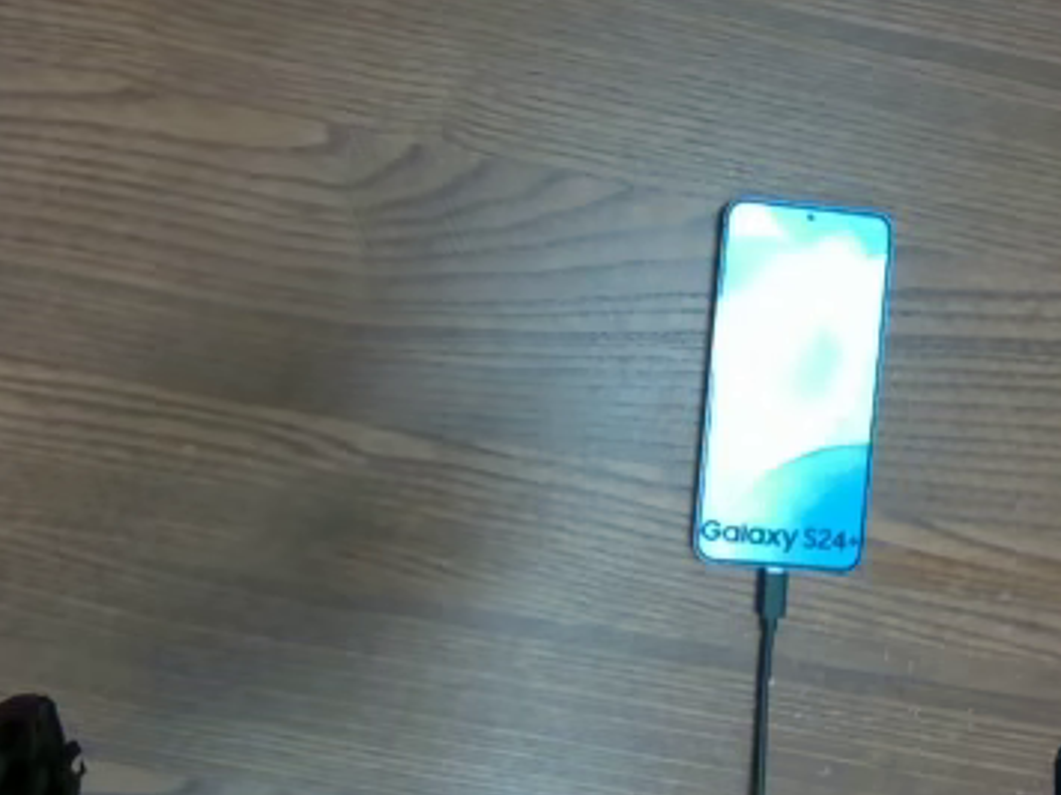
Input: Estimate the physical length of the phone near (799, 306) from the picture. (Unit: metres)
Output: 0.156 metres
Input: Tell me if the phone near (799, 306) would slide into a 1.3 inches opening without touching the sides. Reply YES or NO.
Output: NO
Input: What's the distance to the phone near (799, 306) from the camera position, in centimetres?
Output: 42.1 centimetres
